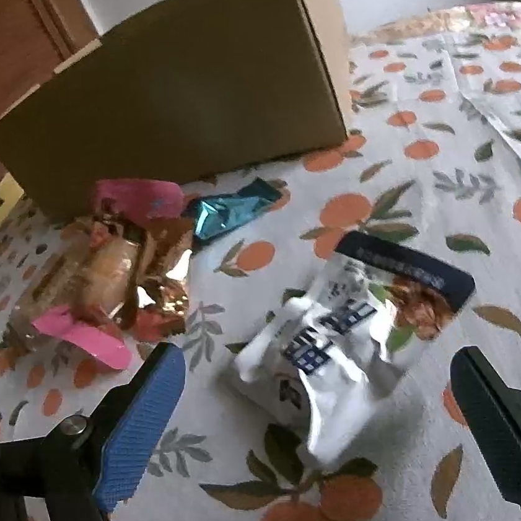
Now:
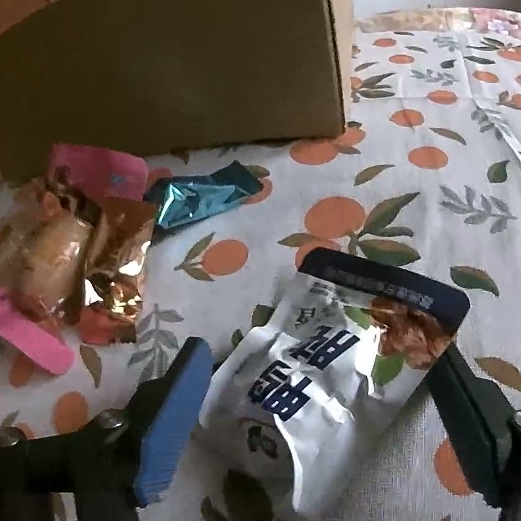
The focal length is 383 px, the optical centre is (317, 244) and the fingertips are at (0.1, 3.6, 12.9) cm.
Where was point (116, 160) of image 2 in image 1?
[154, 187]
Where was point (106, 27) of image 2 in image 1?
[126, 76]
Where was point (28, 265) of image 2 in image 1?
[88, 280]
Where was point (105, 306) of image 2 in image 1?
[158, 307]
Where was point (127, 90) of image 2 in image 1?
[154, 128]
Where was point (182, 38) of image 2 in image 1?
[194, 78]
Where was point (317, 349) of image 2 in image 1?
[341, 318]
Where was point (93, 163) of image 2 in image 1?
[134, 193]
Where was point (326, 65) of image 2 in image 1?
[321, 86]
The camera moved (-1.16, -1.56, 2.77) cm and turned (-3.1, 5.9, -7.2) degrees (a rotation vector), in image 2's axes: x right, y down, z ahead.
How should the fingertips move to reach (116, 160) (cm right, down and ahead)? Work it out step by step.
Match in image 1: (154, 187)
Lens distortion: too large to triangulate
Estimated depth ≈ 16.3 cm
Right of the camera ≈ -9.7 cm
Down from the camera ≈ -4.0 cm
Offset = (right, down, depth) - fingertips = (-9.7, -4.0, 16.3) - (0.1, 3.6, 12.9) = (-9.8, -7.6, 3.4) cm
Would closing now pinch that exact spot? no
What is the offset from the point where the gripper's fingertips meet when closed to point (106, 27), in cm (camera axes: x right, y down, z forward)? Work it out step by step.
Match in image 1: (126, 76)
Lens distortion: too large to triangulate
Estimated depth ≈ 15.7 cm
Right of the camera ≈ -11.2 cm
Down from the camera ≈ -11.6 cm
Offset = (right, down, depth) - fingertips = (-11.2, -11.6, 15.7) - (0.1, 3.6, 12.9) = (-11.3, -15.2, 2.8) cm
Would closing now pinch that exact spot? no
